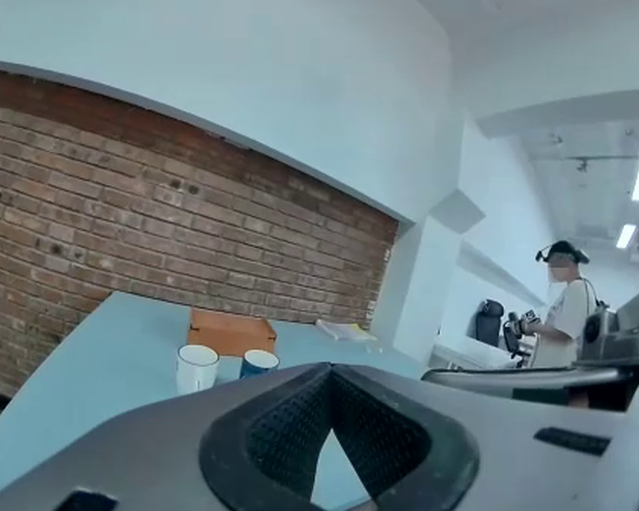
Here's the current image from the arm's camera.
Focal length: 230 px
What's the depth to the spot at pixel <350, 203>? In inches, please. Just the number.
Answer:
44.3
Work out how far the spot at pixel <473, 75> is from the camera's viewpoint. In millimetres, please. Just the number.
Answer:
1138
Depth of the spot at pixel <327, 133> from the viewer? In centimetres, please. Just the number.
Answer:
86.8
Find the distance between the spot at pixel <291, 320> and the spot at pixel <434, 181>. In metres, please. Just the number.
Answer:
1.029
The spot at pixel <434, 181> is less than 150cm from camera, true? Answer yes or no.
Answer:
Yes
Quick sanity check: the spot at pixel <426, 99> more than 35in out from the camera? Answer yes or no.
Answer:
Yes
